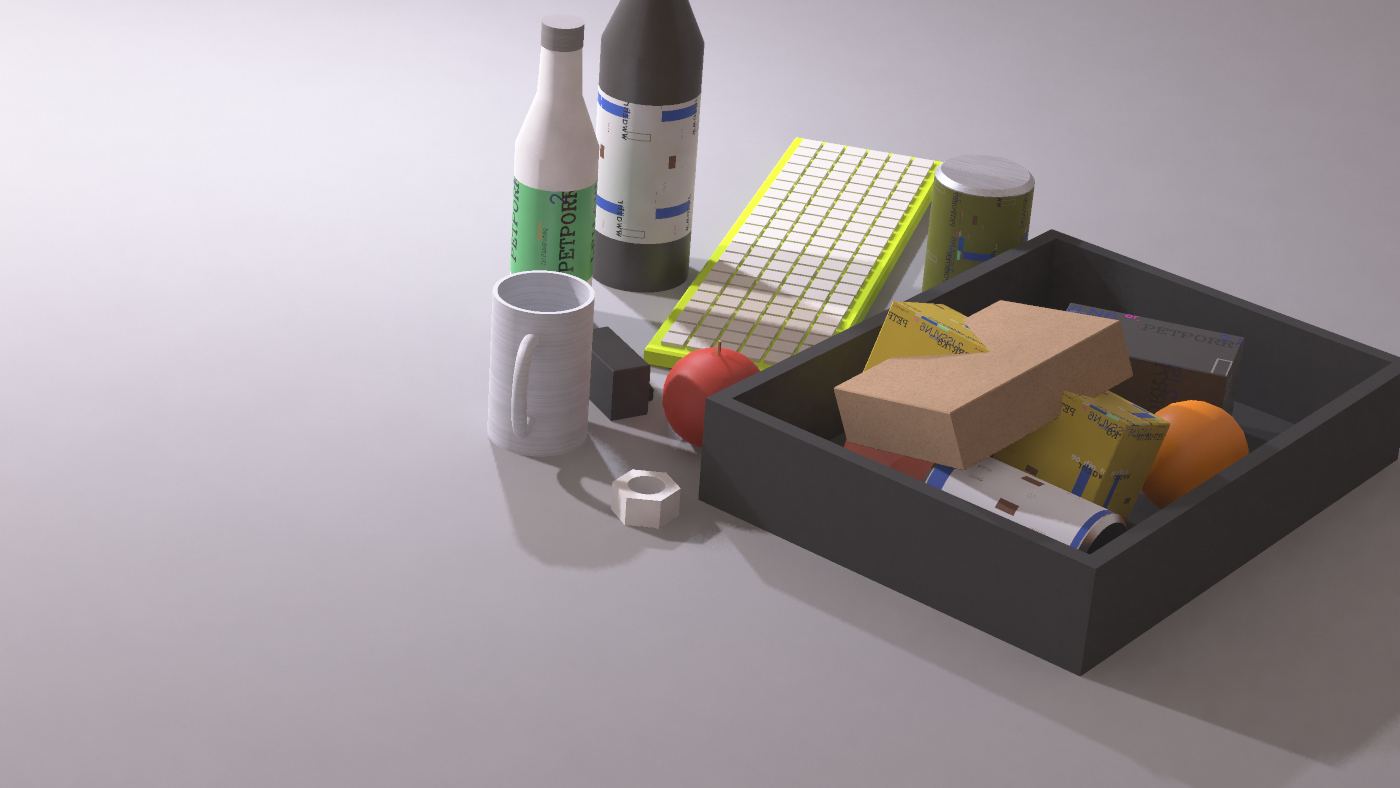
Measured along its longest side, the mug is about 0.12 m.
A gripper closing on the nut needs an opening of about 0.04 m.
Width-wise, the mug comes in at 0.07 m.
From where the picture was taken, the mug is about 1.98 m away.
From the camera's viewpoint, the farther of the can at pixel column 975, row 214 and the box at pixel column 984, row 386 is the can.
